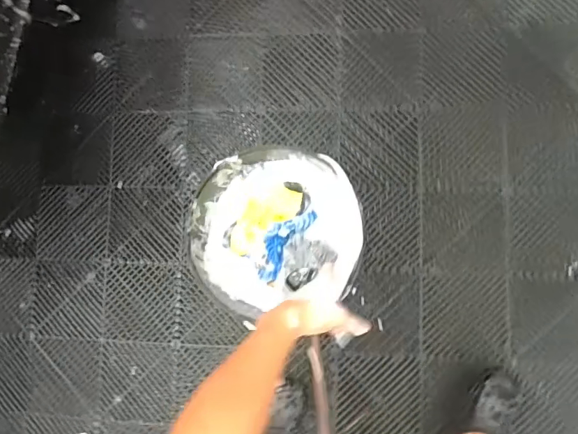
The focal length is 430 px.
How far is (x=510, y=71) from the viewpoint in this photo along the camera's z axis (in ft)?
3.294

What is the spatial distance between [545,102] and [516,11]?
22.4cm

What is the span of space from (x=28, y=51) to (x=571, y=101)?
4.236 ft

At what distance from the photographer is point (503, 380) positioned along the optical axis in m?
0.929

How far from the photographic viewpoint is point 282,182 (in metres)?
0.818

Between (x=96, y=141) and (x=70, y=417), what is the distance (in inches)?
27.27

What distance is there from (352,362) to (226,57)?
2.642ft

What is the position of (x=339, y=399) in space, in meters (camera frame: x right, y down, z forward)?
(0.117, 0.422, 1.017)

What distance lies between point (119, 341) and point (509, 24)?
1.207 metres

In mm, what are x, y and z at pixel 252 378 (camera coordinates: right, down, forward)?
(-32, 144, 389)

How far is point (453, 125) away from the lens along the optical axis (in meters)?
1.016

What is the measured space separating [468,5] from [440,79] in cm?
19.2

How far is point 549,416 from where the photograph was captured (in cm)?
98.1

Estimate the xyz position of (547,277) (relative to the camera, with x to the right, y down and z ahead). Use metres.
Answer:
(0.582, 0.136, 0.989)

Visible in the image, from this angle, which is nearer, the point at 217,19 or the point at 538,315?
the point at 538,315

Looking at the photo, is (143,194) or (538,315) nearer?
(538,315)

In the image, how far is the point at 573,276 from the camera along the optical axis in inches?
38.75

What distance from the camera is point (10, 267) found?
1.110 metres

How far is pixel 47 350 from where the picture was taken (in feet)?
3.604

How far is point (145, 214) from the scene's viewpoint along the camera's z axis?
3.606 ft
